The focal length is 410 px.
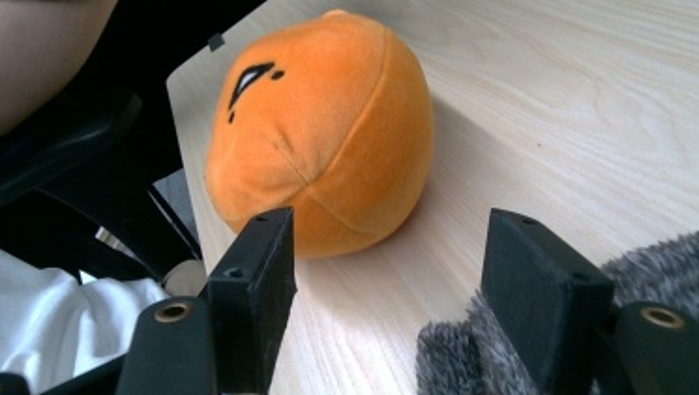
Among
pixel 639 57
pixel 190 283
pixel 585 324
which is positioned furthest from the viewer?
pixel 190 283

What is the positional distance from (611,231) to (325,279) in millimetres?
139

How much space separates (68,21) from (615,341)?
1.465 feet

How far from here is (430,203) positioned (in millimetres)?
224

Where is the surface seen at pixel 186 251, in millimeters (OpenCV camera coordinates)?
(-234, 78, 583)

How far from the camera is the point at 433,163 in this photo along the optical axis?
0.240 m

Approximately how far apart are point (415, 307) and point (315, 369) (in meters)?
0.056

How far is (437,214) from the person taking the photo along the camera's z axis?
0.712 feet

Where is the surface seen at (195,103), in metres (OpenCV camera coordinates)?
(-0.172, -0.105, 0.458)

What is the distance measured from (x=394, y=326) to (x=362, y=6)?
339 millimetres

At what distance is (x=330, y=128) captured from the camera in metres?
0.158

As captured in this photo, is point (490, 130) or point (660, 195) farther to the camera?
point (490, 130)

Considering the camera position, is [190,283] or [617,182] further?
[190,283]

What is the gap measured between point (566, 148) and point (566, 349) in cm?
16.1

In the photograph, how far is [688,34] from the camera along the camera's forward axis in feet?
0.701

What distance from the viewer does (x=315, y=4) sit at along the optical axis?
0.474 metres

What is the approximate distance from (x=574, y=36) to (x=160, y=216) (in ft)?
1.636

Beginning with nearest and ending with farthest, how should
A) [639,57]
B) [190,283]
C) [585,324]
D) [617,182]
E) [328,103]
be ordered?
1. [585,324]
2. [328,103]
3. [617,182]
4. [639,57]
5. [190,283]

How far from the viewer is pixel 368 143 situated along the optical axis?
163 mm

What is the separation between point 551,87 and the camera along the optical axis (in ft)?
0.771

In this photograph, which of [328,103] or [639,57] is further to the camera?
[639,57]

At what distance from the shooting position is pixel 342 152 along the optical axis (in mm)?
160

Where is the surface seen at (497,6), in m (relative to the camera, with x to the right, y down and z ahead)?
(0.111, -0.143, 0.306)
